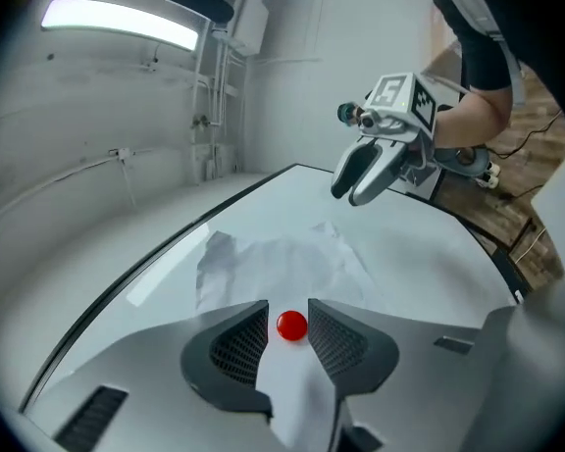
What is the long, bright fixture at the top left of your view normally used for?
It is normally used to light up the room.
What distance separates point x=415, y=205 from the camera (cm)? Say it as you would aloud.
Forty-nine centimetres.
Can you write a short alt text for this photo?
A wrist-camera view of a robot gripper at a white table, with a small red ball between its fingers and a second gripper beyond.
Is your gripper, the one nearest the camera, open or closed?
Open, at least partly
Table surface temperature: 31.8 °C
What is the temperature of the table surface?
31.8 °C
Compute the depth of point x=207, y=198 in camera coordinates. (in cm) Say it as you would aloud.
One hundred thirty-nine centimetres.
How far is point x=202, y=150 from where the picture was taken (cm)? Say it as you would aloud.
One hundred sixty-two centimetres.
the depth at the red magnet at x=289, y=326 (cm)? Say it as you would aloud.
Twelve centimetres.
